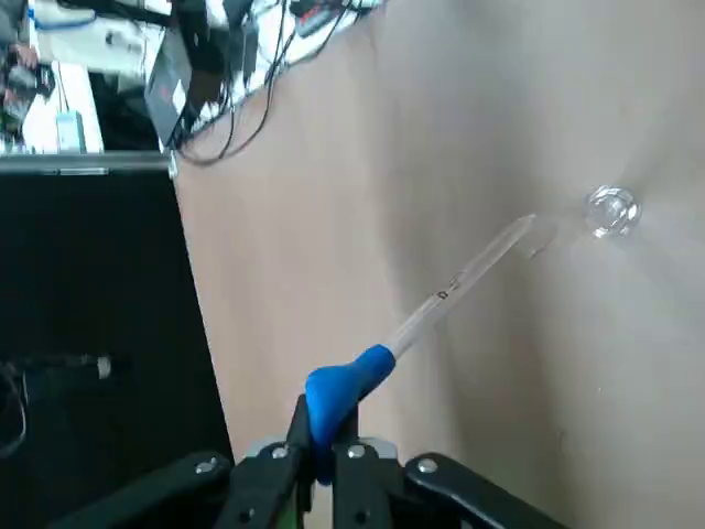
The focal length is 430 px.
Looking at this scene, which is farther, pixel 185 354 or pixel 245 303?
pixel 185 354

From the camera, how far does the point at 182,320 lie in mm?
1301

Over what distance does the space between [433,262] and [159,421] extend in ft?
3.236

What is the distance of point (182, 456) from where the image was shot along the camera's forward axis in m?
1.268

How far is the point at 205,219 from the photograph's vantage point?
1.205 m

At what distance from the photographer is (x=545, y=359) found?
592mm

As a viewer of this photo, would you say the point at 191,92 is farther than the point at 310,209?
Yes

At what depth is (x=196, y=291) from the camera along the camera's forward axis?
1.327 metres

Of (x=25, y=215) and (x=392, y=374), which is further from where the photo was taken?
(x=25, y=215)

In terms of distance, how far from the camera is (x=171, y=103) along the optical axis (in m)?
1.138

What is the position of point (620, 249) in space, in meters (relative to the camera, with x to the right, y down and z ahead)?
(0.317, -0.020, 0.504)

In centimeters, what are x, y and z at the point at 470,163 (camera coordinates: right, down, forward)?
(17.0, -14.9, 61.8)

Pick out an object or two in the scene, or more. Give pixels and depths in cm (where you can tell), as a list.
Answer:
- pipette [441, 300]
- cylinder [609, 211]: 50.5 cm

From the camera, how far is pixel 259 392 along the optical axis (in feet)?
3.832

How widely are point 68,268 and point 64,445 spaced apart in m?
0.449

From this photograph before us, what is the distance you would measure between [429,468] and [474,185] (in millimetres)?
569

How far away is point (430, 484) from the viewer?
0.315 ft

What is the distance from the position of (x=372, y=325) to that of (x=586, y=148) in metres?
0.469
